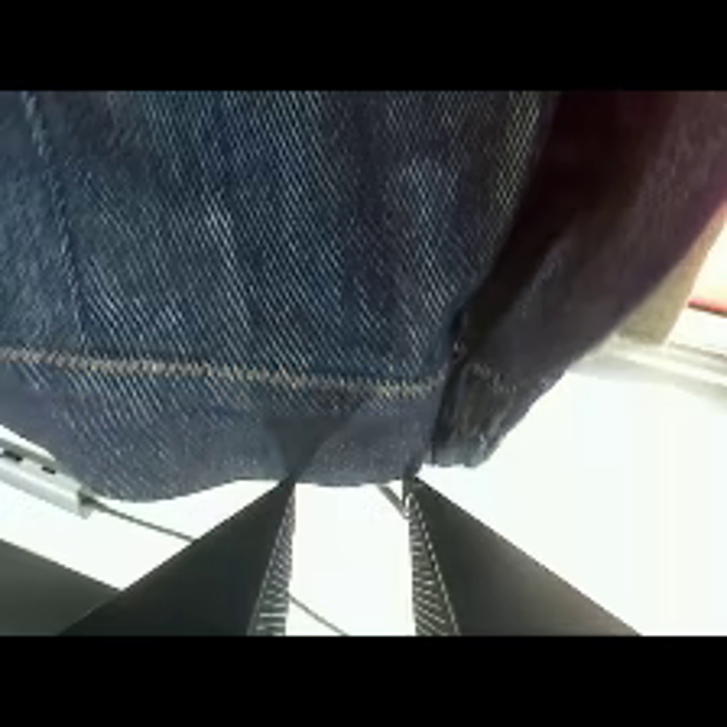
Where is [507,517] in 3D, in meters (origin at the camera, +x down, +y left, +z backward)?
(0.055, -0.066, -0.302)

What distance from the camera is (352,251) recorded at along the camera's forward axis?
0.122 m

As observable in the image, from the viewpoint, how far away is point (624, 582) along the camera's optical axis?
0.985ft

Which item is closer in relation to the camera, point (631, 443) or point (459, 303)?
point (459, 303)

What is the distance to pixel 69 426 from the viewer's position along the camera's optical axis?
151 millimetres

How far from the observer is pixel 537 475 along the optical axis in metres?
0.275

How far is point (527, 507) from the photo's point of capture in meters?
0.292

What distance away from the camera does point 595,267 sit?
114 millimetres

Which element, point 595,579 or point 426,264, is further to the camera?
point 595,579

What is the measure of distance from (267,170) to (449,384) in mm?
51

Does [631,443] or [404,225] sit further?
[631,443]

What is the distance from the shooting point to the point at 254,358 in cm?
13.6

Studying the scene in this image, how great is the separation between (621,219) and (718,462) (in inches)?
5.96

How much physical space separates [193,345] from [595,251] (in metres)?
0.068

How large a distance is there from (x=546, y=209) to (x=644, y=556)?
0.206 metres

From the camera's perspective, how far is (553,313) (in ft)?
0.403

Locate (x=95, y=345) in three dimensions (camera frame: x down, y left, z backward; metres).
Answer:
(-0.005, 0.043, -0.137)

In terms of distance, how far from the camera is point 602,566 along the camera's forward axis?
0.299 meters

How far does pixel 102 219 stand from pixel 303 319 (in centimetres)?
3.6

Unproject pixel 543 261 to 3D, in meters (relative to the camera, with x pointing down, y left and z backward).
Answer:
(-0.018, -0.031, -0.120)

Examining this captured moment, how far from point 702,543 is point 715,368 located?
0.275ft
